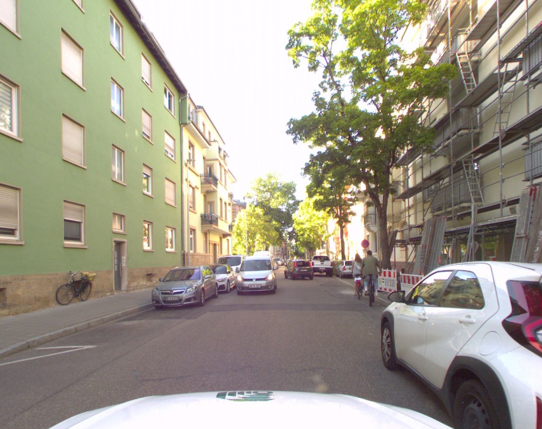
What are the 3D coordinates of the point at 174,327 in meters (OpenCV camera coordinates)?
(-2.34, 2.66, 7.82)

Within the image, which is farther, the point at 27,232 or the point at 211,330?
the point at 27,232

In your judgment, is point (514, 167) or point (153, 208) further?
point (153, 208)

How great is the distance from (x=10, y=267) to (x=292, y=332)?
26.2 feet

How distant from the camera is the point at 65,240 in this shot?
11614 millimetres

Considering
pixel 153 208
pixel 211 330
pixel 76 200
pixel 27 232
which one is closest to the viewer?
pixel 211 330

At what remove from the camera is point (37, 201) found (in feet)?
33.5

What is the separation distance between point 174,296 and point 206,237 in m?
20.0

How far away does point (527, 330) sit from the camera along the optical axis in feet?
7.80

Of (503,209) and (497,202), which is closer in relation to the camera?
(497,202)

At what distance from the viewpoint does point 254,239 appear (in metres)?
59.5

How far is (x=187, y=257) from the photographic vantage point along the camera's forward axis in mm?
24561

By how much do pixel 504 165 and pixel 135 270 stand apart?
1499cm

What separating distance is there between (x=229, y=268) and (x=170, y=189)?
7454mm

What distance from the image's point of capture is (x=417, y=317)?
12.2 ft

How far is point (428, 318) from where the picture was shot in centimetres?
346

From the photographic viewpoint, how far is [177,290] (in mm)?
11161

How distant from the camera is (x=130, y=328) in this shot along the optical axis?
785 centimetres

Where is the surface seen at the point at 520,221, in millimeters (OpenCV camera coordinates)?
(5537, 207, 8405)

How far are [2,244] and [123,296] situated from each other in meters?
5.74

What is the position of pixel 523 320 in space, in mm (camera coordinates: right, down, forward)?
(1641, 696, 2368)

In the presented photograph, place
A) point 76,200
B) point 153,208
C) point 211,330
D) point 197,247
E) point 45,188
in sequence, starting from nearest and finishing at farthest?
point 211,330
point 45,188
point 76,200
point 153,208
point 197,247

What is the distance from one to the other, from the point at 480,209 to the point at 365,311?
5.97 meters
